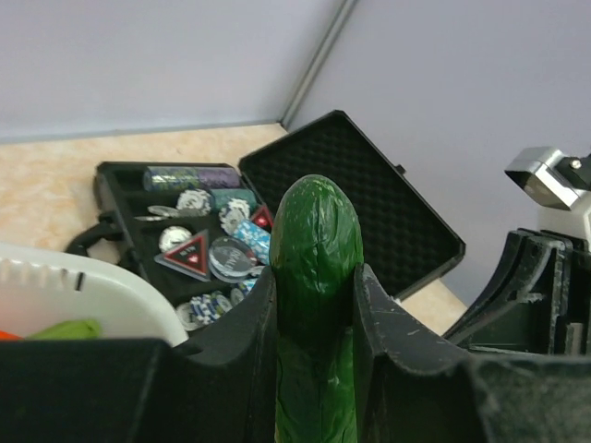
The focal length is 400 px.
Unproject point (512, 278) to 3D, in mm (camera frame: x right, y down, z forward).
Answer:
(147, 38, 259)

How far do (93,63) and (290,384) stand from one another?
0.60 m

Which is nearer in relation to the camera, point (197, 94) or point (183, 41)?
point (183, 41)

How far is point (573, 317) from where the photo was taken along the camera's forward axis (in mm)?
240

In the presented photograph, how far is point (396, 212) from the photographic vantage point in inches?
23.31

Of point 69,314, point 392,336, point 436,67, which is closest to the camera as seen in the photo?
point 392,336

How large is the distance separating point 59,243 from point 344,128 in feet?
1.48

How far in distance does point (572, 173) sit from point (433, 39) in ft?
2.03

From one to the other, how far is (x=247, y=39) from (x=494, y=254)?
0.64 metres

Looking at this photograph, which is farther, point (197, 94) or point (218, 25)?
point (197, 94)

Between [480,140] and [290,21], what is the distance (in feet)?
1.44

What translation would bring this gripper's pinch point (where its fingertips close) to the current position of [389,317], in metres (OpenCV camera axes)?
(0.013, 0.003, -0.057)

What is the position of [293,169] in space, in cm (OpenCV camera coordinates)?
(-0.3, -8.6, 65.9)

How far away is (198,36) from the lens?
0.66 m

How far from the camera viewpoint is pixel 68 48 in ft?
1.78

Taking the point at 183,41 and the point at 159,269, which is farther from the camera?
the point at 183,41

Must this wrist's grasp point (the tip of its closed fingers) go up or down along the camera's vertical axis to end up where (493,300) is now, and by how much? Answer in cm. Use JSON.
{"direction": "down", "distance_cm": 3.5}

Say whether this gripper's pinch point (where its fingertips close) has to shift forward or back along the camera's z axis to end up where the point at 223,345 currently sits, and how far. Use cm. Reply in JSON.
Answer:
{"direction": "back", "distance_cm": 7.2}

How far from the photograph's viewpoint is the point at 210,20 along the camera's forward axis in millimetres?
658

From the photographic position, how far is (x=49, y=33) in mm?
513

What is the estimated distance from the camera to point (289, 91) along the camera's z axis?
0.96 m

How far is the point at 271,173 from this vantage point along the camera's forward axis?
26.02 inches

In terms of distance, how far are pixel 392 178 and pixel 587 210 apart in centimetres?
38.5

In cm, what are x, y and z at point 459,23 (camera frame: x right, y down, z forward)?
(30.6, -36.9, 72.2)

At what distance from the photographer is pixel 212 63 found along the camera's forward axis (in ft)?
2.40

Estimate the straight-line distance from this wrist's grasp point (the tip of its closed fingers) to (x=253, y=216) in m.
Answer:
0.44

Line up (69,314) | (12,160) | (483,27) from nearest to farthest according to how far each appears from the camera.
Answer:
(69,314) → (12,160) → (483,27)
